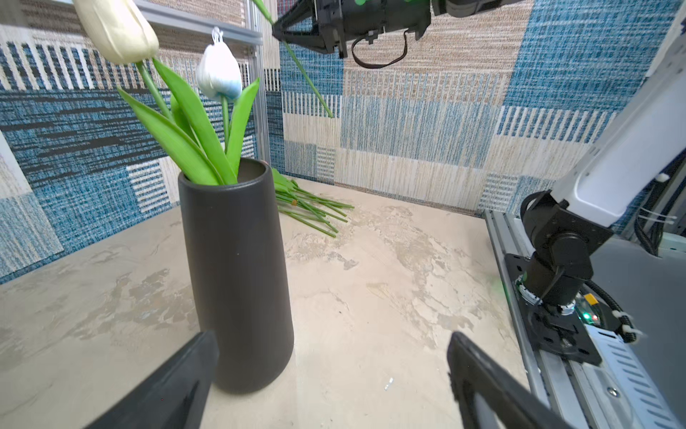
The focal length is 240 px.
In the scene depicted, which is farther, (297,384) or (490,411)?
(297,384)

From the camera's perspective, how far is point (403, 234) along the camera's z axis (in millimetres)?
533

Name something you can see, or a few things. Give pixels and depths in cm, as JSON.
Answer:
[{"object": "black vase", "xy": [238, 277], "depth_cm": 19.2}]

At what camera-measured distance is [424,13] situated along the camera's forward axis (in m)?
0.30

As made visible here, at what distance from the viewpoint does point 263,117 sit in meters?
0.84

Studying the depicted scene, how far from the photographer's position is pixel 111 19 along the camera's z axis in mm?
140

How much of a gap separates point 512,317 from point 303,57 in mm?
748

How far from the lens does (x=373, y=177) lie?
0.76 meters

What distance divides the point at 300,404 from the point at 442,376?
16.1 cm

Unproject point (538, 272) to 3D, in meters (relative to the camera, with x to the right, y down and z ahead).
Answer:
(0.303, 0.089, 0.347)

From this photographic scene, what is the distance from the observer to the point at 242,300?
0.654 ft

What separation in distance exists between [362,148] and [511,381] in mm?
703

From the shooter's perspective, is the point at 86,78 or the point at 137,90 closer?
the point at 86,78

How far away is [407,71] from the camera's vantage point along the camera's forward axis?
1.992ft

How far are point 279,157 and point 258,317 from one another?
737 millimetres

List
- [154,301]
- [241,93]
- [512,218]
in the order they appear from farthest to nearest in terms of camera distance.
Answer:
1. [512,218]
2. [154,301]
3. [241,93]

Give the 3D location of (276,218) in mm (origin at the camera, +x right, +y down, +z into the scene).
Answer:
(-46, 10, 207)

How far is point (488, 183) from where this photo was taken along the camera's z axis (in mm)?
627
